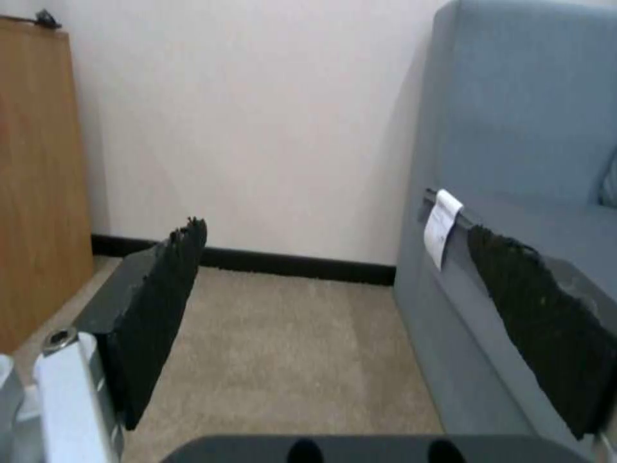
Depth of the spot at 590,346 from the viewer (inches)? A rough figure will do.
3 in
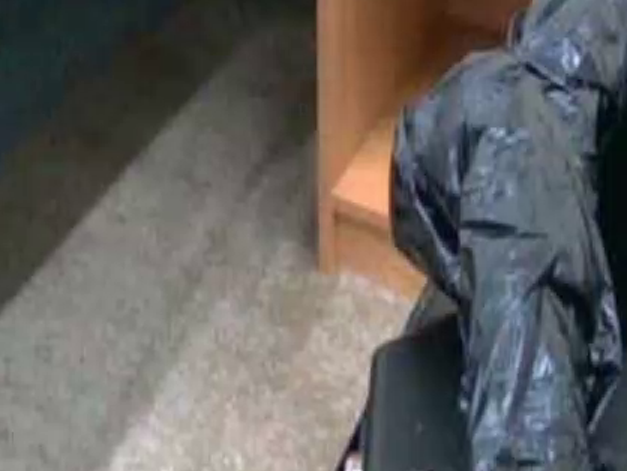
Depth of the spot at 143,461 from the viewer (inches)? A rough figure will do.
22 in
